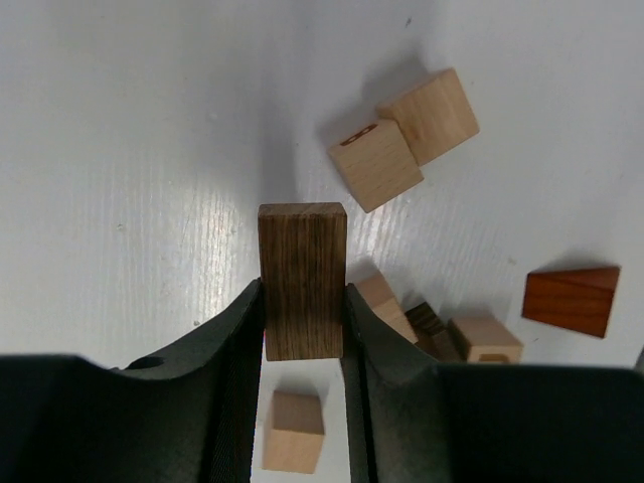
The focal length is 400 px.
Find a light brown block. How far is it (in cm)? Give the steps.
Location: (374, 161)
Edge pixels: (346, 182), (408, 146)
Size in pixels = sqrt((408 - 346)^2 + (182 - 146)^2) = 72 px
Physical size: about 3.0 cm
Distance = focal length * physical size / size in pixels = 400 * 3.0 / 72 = 16.7 cm
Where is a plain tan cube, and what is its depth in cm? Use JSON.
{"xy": [300, 412], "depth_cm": 3.1}
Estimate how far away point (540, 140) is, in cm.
20.1
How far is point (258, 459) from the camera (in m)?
0.07
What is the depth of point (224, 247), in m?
0.20
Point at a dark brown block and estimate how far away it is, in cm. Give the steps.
Location: (303, 236)
Edge pixels: (262, 281), (344, 281)
Size in pixels = 344 - 262 = 82 px
Physical size: about 2.9 cm
Distance = focal length * physical size / size in pixels = 400 * 2.9 / 82 = 14.1 cm
